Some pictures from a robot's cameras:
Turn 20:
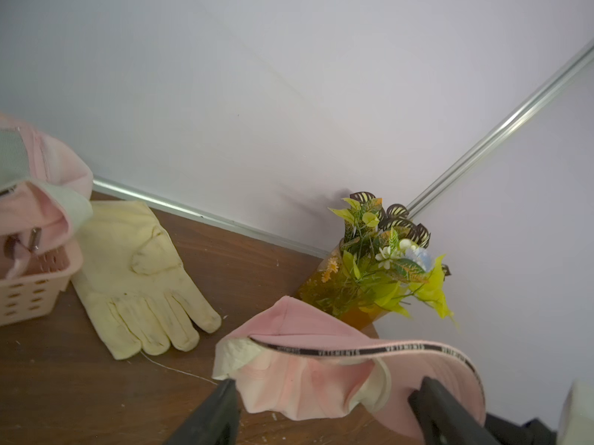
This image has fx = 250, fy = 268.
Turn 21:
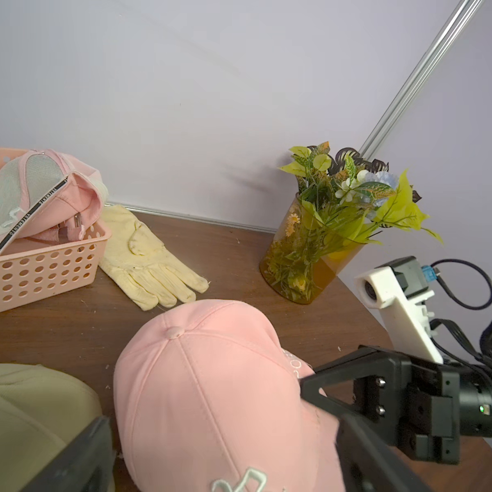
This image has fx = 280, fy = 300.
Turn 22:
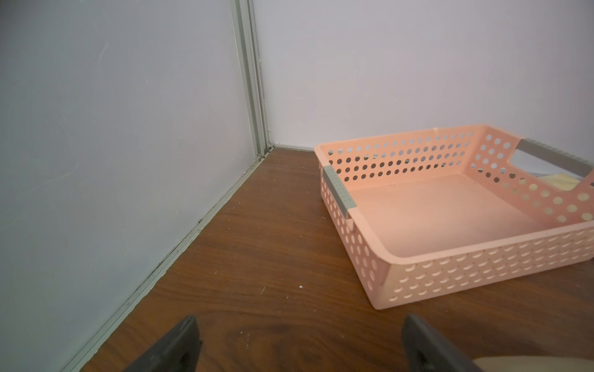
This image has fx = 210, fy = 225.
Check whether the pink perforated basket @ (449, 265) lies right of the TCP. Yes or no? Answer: yes
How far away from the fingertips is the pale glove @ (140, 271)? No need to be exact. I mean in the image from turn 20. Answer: 0.36 meters
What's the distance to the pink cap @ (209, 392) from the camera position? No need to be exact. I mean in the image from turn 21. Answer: 0.17 meters
